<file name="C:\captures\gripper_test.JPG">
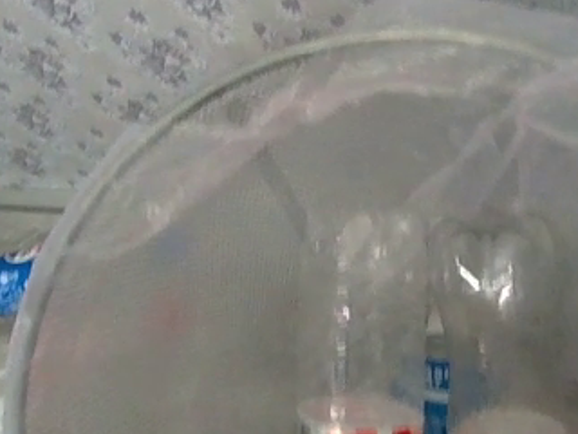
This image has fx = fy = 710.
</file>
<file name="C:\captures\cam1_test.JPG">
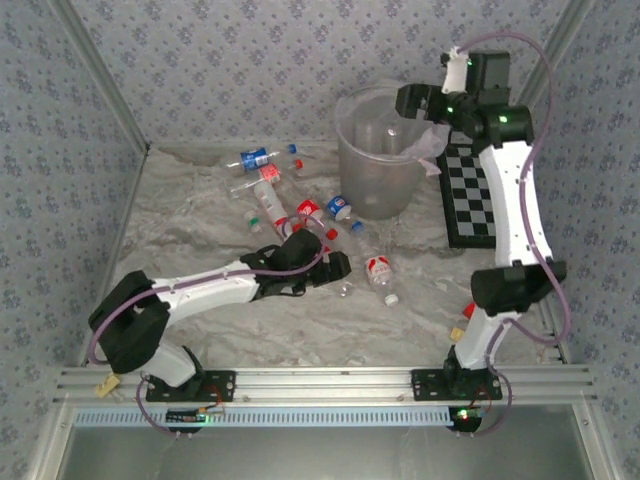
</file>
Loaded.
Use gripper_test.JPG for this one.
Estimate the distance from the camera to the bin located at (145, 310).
About 32 centimeters
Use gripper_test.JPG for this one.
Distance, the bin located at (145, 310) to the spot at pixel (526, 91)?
About 19 centimeters
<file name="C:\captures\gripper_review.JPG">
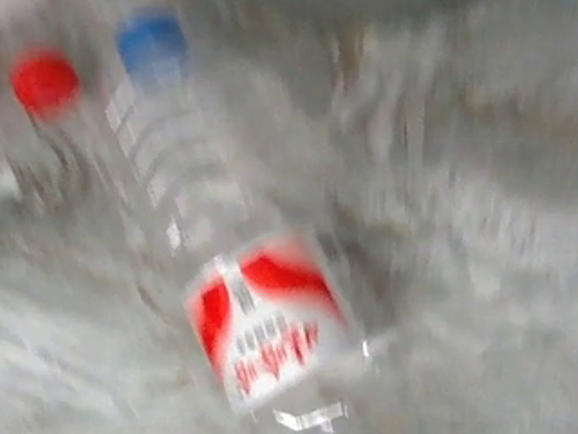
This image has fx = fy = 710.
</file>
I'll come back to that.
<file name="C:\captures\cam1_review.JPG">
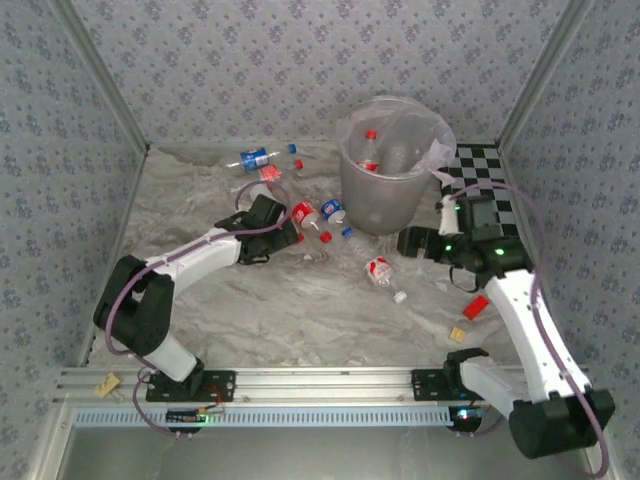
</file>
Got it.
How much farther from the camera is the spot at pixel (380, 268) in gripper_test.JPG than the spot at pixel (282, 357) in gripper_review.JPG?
14 centimeters
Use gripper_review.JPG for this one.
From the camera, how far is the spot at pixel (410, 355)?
About 29 centimeters
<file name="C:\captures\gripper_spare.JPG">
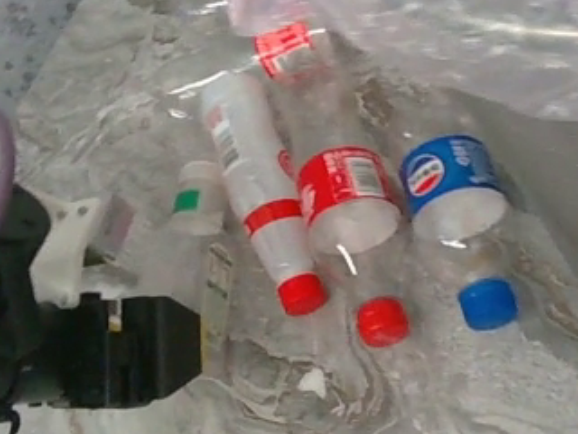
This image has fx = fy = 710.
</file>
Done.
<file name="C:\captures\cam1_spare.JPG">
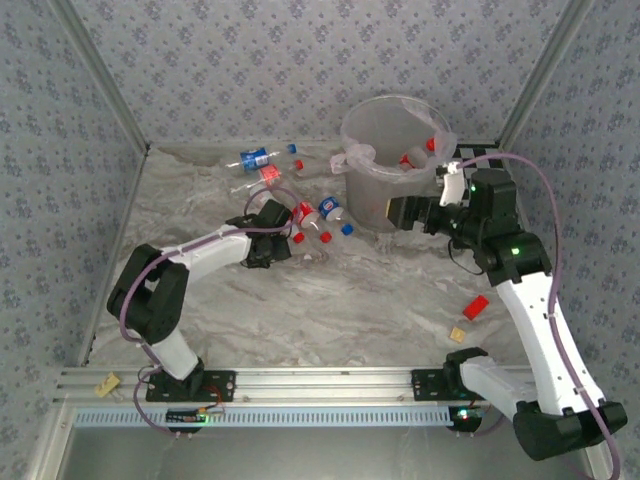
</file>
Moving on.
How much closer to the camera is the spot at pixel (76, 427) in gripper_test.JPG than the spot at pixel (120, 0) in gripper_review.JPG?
4 centimeters
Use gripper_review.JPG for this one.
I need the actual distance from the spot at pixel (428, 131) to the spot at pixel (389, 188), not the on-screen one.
About 3 centimeters
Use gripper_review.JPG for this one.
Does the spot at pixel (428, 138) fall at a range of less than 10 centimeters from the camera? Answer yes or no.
No
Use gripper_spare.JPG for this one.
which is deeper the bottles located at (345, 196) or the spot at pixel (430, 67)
The bottles located at (345, 196)
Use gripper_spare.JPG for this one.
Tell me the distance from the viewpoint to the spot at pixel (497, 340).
About 42 centimeters
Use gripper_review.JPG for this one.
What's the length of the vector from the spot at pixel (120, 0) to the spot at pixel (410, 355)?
About 20 centimeters
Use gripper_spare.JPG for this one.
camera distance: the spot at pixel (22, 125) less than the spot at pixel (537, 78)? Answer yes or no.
No
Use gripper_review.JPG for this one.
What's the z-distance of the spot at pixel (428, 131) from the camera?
About 29 centimeters
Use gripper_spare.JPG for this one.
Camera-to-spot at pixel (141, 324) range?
About 42 centimeters
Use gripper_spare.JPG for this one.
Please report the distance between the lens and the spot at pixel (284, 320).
About 50 centimeters
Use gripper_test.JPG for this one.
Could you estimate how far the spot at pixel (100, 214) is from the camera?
About 30 centimeters
